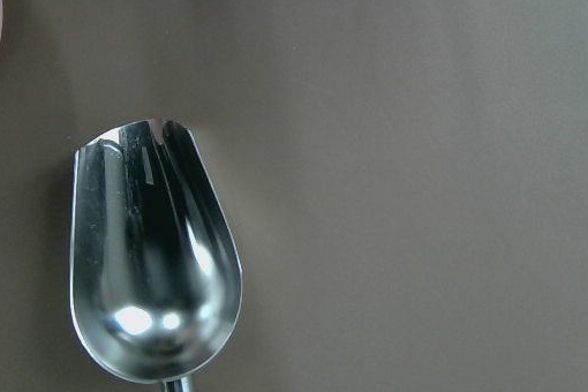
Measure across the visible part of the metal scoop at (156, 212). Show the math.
Physical size: about 14.9 cm
Opposite edges: (156, 120), (156, 382)
Size in the image = 382 - 120 = 262 px
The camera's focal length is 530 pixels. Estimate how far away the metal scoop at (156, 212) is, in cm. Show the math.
Depth = focal length * physical size / size in the image = 530 * 14.9 / 262 = 30.1 cm
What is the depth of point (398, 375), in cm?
33.8
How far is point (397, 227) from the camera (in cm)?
33.5
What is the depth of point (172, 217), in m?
0.318
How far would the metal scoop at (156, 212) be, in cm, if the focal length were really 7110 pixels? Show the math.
Depth = focal length * physical size / size in the image = 7110 * 14.9 / 262 = 404.3 cm
